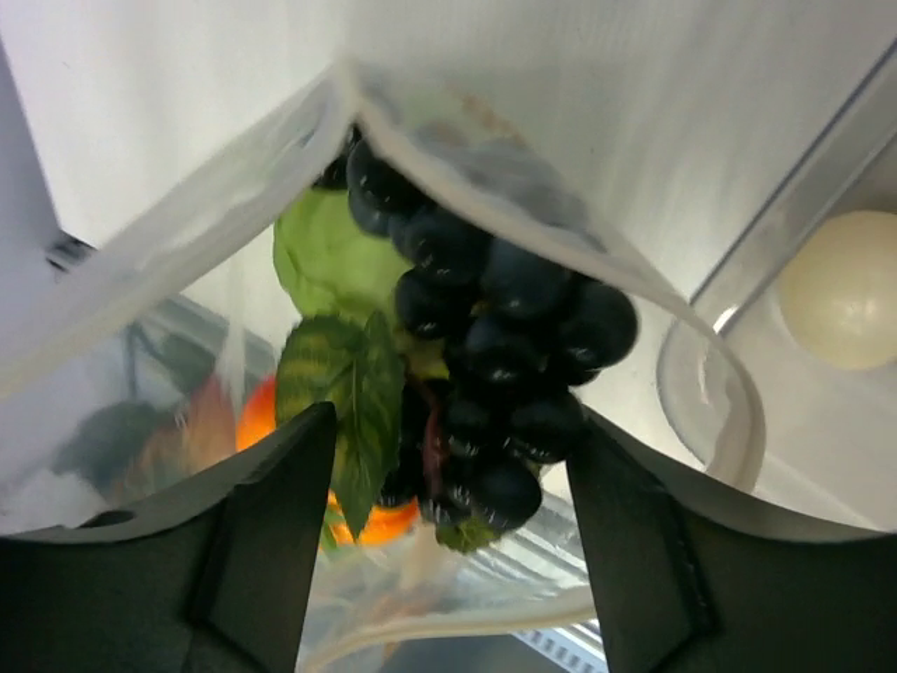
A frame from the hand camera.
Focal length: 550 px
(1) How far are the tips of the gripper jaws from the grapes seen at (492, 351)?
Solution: about 36 millimetres
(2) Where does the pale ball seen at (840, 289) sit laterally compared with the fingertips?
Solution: right 133 millimetres
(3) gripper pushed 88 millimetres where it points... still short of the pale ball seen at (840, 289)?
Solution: no
